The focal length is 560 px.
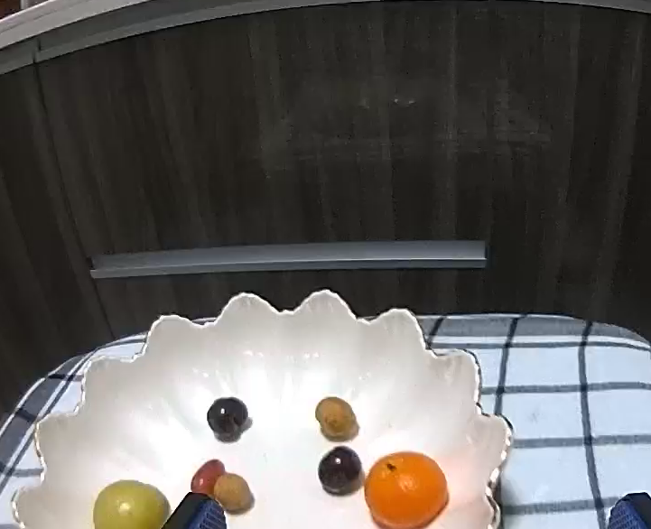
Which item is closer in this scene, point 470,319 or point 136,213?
point 470,319

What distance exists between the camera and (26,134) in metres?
0.72

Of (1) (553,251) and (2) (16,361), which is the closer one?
(1) (553,251)

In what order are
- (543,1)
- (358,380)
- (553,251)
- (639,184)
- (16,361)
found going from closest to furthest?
(358,380)
(543,1)
(639,184)
(553,251)
(16,361)

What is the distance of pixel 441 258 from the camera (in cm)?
71.2

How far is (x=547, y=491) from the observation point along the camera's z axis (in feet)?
0.99

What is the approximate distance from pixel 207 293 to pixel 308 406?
0.45 m

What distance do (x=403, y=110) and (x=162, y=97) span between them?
0.30 m

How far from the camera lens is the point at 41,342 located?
0.92 m

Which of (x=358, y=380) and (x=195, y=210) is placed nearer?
(x=358, y=380)

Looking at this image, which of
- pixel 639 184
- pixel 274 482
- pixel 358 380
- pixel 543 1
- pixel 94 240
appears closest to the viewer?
pixel 274 482

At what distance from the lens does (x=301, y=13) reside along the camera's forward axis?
0.59 m

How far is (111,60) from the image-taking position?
65.2 cm

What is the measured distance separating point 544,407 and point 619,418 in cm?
5.6

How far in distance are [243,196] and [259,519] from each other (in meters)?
0.48

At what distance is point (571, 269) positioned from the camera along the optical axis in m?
0.69

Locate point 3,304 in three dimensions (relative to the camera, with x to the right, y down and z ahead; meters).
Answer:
(-0.589, 0.050, 0.887)

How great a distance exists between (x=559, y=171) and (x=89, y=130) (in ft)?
2.01

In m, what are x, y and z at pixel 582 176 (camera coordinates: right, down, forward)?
(0.309, -0.116, 0.625)

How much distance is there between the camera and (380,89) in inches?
24.55

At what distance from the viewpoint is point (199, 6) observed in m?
0.60

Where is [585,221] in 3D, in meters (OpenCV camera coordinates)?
(0.326, -0.062, 0.652)

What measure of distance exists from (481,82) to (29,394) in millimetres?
566
